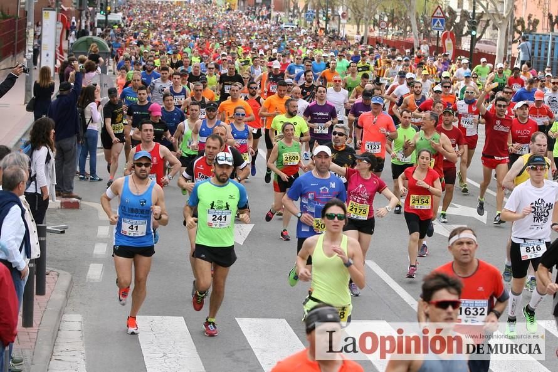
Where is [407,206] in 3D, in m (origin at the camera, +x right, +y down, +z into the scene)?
(1.59, 0.25, 12.89)

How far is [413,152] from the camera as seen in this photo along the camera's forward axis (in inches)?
666

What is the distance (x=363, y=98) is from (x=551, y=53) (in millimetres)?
35256

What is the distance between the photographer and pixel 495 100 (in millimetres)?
18688

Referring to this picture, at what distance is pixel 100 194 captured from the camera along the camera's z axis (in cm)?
1759

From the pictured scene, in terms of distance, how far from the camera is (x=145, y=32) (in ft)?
254

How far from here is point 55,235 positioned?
48.1ft

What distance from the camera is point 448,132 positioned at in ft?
55.2

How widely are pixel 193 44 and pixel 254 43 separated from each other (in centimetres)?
699

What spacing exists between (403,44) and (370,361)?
69598 mm

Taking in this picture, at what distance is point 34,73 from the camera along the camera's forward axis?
38.5 metres

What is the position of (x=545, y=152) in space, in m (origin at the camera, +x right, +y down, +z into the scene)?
(3.39, -0.43, 13.22)

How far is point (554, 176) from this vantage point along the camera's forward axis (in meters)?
18.6

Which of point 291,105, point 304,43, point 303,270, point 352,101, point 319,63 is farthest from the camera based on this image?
point 304,43

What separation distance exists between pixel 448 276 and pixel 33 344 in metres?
4.65

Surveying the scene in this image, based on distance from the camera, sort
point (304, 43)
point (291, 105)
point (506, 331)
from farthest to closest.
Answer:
1. point (304, 43)
2. point (291, 105)
3. point (506, 331)

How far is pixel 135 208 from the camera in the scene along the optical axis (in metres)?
10.1

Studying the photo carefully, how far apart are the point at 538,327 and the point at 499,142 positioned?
6875 mm

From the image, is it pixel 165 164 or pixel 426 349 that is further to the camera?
pixel 165 164

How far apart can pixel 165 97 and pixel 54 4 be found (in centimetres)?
4559

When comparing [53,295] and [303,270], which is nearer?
[303,270]

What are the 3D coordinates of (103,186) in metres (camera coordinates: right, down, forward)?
(-3.12, 0.01, 18.53)

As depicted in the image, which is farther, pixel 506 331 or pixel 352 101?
pixel 352 101
